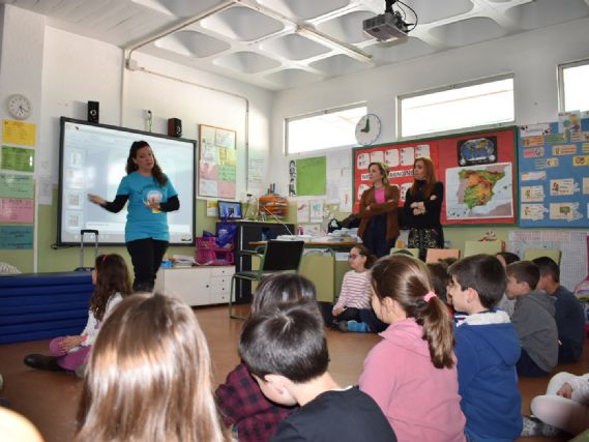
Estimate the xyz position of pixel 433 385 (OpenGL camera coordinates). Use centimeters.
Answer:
(36, -42, -127)

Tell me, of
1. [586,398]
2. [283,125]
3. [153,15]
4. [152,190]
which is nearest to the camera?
[586,398]

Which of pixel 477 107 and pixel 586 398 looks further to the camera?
pixel 477 107

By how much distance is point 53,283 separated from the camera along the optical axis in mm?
3881

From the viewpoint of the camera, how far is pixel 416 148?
5.60 meters

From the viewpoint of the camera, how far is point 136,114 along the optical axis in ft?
18.3

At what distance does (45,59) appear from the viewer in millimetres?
4885

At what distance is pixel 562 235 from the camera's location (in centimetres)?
463

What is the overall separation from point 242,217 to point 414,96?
2.66 m

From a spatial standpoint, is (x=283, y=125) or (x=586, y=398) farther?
(x=283, y=125)

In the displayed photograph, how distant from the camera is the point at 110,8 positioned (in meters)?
4.57

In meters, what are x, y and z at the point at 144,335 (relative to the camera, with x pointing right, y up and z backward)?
(-0.20, -0.16, -0.67)

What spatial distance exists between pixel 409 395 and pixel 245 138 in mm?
5810

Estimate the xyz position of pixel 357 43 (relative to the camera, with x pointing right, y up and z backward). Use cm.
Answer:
(68, 191, -532)

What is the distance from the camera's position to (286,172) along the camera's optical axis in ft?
22.7

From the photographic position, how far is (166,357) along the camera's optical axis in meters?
0.67

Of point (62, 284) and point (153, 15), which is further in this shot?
point (153, 15)

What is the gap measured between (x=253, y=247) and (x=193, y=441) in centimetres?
542

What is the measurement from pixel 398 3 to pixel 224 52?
2.03 metres

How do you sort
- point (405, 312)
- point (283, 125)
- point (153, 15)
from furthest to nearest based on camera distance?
point (283, 125) → point (153, 15) → point (405, 312)

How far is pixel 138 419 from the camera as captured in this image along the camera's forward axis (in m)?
0.65

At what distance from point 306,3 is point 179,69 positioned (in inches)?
82.2

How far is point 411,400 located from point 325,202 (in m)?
5.24
